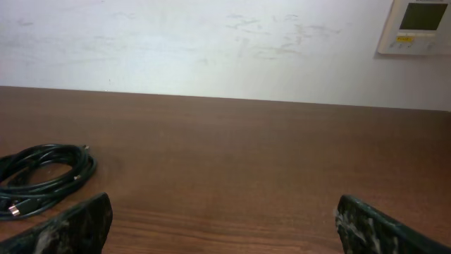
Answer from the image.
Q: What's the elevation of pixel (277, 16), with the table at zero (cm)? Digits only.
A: 21.2
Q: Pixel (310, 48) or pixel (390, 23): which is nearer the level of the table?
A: pixel (310, 48)
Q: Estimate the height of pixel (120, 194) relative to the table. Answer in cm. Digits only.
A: 0.0
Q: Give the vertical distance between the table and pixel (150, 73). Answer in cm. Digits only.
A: 6.2
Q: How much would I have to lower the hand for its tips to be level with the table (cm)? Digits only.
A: 17.3
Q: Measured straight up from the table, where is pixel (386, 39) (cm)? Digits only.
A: 17.5
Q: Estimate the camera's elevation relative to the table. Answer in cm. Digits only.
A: 25.1
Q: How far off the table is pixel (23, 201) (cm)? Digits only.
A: 2.0
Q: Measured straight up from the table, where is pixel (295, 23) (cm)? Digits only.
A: 19.9
